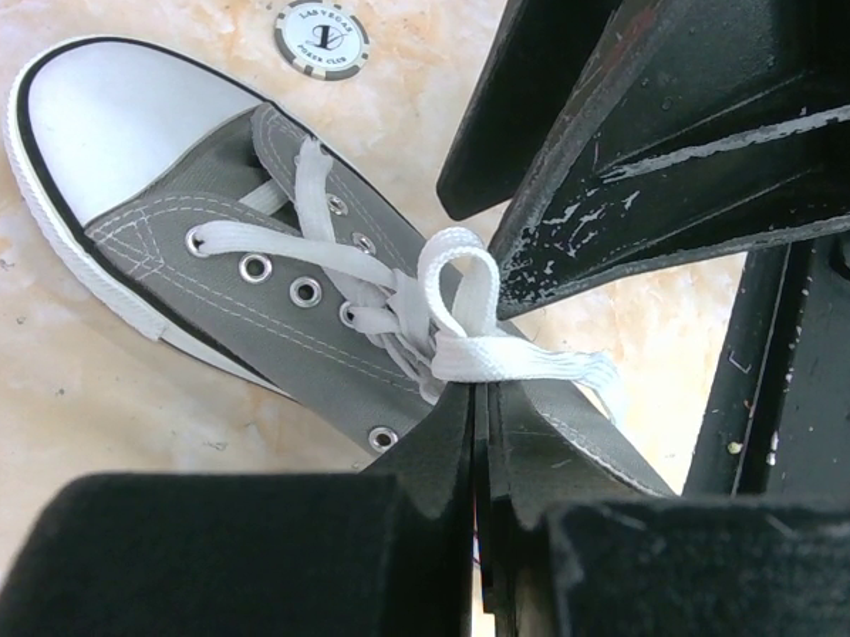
1. Turn the image upside down: which of the round token near (323,43) or the shoe would now appear higher?
[A] the round token [B] the shoe
[B]
2. Suppose a laser rangefinder on the camera measures both. Which reflection returns sooner, the round token near (323,43) or the shoe?
[A] the round token [B] the shoe
[B]
3. Calling sorted(objects, key=lambda o: o.y) on pixel coordinates with y pointing down, which is first, the shoe or the round token near (323,43)?
[A] the round token [B] the shoe
[A]
4. If you cut the photo in half but wanted to keep the shoe, which half would you throw away, left or right?
[A] right [B] left
[A]
5. Moving at the same steady speed straight from the camera, which could the gripper reach first, the shoe or the round token near (323,43)?
[A] the shoe [B] the round token
[A]
